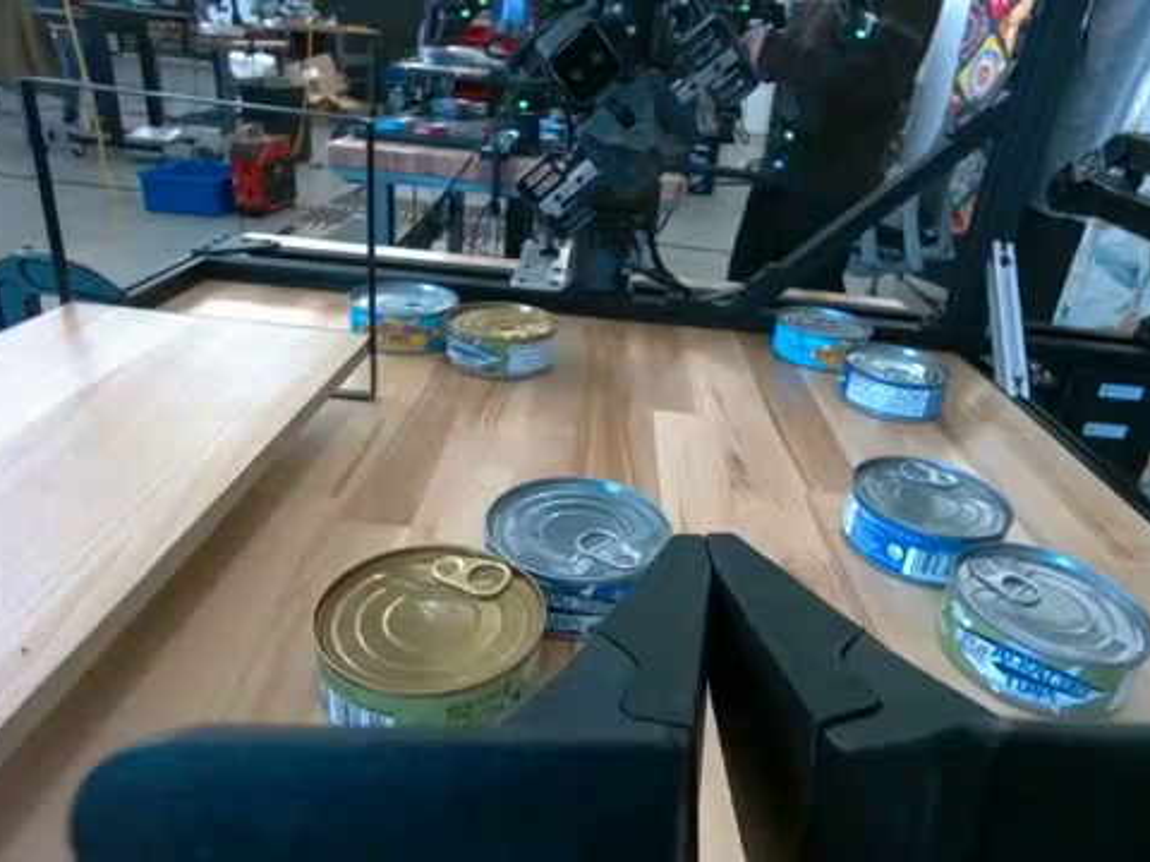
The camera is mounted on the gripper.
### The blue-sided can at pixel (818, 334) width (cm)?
8.0 cm

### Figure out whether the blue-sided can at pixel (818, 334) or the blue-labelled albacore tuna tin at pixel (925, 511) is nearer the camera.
the blue-labelled albacore tuna tin

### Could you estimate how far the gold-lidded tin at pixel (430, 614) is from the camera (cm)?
29.7 cm

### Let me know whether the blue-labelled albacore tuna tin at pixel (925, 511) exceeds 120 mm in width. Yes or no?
no

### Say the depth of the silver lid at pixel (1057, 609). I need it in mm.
342 mm

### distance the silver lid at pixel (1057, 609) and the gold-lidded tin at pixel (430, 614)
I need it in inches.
10.6 in

